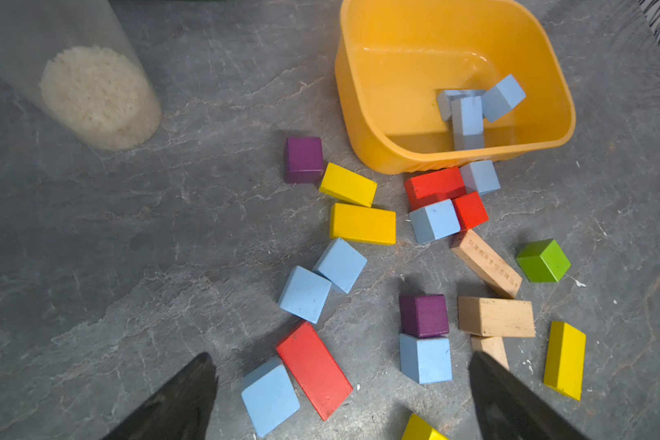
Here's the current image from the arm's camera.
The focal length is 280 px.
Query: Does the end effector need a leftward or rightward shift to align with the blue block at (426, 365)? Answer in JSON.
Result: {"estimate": "right"}
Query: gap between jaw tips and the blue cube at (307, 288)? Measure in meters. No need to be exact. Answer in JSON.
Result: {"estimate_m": 0.11}
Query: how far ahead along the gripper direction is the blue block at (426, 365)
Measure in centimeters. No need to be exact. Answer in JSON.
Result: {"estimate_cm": 7}
